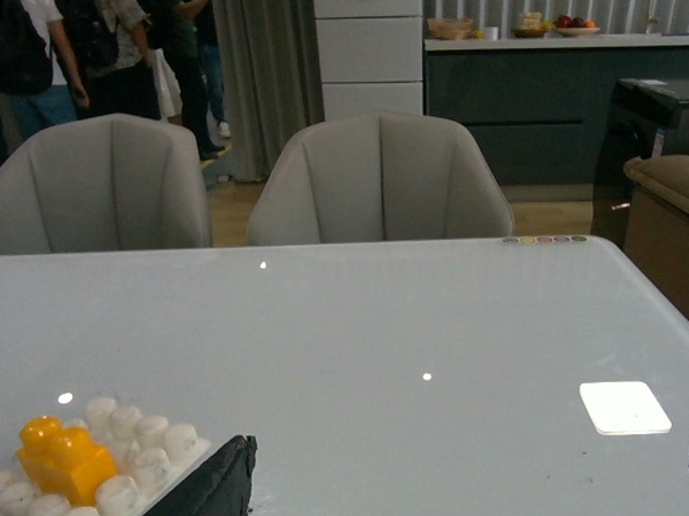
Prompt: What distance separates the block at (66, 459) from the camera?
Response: About 38 centimeters.

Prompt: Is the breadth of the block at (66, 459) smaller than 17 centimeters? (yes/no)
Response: yes

